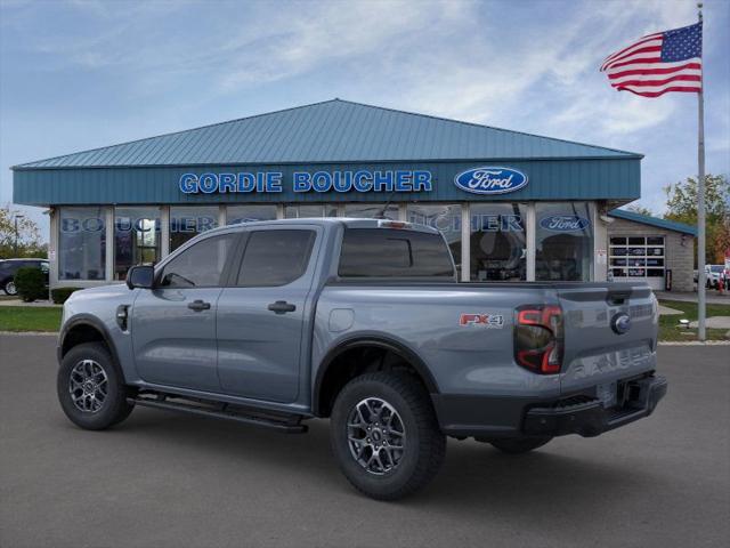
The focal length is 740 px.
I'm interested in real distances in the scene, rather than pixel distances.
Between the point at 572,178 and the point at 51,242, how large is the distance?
60.8 ft

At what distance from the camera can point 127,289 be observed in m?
6.86

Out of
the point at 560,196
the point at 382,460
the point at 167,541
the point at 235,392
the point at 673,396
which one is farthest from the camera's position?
the point at 560,196

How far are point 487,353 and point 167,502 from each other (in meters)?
2.28

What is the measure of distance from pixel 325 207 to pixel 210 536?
2118 centimetres

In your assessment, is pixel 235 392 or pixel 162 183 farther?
pixel 162 183

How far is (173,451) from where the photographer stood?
6238mm

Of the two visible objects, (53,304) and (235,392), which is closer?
(235,392)

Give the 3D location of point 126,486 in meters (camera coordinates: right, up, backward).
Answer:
(-1.66, -1.48, -5.18)

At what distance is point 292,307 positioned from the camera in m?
5.45

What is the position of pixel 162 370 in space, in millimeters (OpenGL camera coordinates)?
(-1744, -830, -6410)

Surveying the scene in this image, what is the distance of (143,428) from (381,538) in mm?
3633

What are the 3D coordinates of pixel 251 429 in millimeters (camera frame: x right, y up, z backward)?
(-1085, -1489, -7117)

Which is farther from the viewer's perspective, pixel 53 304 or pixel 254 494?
pixel 53 304

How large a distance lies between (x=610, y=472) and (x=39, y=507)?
4.05m

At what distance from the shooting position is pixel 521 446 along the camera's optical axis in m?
6.02

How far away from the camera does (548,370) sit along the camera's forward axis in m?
4.37

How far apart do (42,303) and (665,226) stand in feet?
94.6

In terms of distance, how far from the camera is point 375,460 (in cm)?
494

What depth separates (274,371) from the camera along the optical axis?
555 centimetres

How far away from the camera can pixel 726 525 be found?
4.46 meters

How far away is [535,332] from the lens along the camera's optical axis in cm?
434

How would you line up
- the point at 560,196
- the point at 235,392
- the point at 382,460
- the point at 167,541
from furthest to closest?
the point at 560,196, the point at 235,392, the point at 382,460, the point at 167,541
